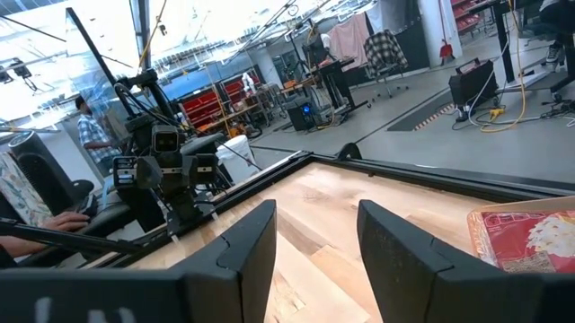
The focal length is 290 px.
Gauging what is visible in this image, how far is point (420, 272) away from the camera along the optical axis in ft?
0.209

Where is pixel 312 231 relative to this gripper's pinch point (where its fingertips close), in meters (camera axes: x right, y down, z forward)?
(0.025, 0.095, 0.369)

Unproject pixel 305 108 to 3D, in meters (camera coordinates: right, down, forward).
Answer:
(0.231, -0.857, 4.553)

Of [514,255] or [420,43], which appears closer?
[514,255]

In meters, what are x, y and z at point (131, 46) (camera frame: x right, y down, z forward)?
(-2.291, -1.684, 4.149)

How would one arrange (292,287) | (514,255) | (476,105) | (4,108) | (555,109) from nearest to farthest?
(514,255)
(292,287)
(555,109)
(476,105)
(4,108)

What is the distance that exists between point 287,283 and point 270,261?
31.4 centimetres

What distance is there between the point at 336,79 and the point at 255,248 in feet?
15.215

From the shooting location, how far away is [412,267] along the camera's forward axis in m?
0.066

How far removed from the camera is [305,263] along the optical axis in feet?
1.322

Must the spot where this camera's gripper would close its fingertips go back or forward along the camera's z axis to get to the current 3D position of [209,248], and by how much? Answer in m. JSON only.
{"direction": "back", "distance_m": 0.041}

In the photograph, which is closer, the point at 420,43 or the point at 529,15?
the point at 529,15

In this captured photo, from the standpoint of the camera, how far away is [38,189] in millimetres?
1409

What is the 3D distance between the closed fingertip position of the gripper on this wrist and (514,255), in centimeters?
21.7

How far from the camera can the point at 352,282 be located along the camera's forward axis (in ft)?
1.096

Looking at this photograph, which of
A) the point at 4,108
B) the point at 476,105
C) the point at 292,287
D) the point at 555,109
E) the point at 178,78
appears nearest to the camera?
the point at 292,287

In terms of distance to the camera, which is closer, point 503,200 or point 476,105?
point 503,200

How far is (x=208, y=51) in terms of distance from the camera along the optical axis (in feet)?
16.690

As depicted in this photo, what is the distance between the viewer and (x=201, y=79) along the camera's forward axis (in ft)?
16.806

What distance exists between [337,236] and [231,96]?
16.758 feet

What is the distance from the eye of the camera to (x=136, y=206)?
3.332 ft

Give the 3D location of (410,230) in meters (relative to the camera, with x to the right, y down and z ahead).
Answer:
(0.033, 0.018, 0.079)

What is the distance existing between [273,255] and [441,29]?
504.3 centimetres

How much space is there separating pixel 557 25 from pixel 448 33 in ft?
6.961

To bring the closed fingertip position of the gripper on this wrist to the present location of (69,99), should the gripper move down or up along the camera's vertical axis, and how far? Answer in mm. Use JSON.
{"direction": "up", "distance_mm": 930}

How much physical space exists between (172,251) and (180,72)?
4.974m

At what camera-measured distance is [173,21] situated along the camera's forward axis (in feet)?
15.702
